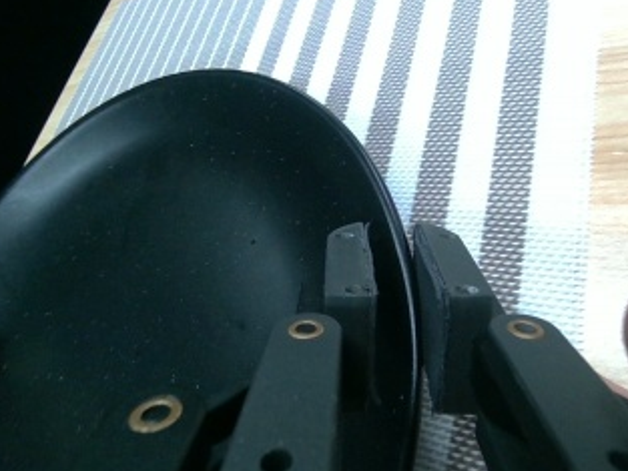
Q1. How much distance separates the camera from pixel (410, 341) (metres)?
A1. 0.084 m

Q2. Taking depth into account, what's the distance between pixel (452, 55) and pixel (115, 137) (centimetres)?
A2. 14.2 cm

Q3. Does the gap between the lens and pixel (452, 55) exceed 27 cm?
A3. No

